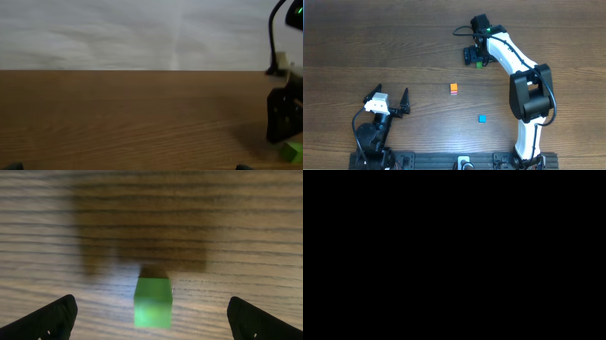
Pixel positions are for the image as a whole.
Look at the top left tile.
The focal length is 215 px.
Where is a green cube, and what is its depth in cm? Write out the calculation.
Location: (293, 152)
Endpoints: (287, 160), (298, 143)
Apparent span = √((298 − 287)² + (160 − 143)²) = 20 px
Real span ≈ 3.4 cm
Depth = focal length × real span / apparent span = 215 × 3.4 / 20 = 36.5 cm
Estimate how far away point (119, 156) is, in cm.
34.6
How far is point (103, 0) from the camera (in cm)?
55.2
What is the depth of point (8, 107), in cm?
44.5
